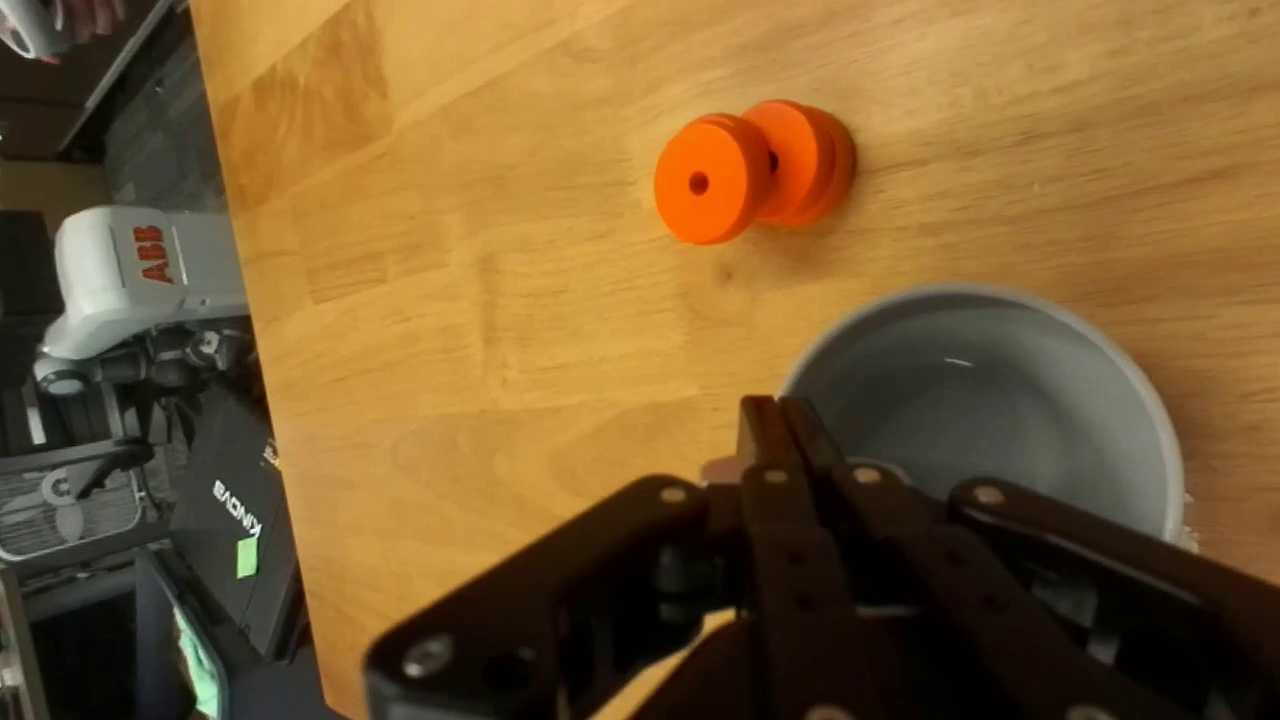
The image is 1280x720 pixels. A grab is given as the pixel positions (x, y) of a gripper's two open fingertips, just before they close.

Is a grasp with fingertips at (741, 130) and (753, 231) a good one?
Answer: No

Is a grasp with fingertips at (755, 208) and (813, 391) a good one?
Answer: No

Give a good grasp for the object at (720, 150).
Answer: [[742, 87], [798, 262]]

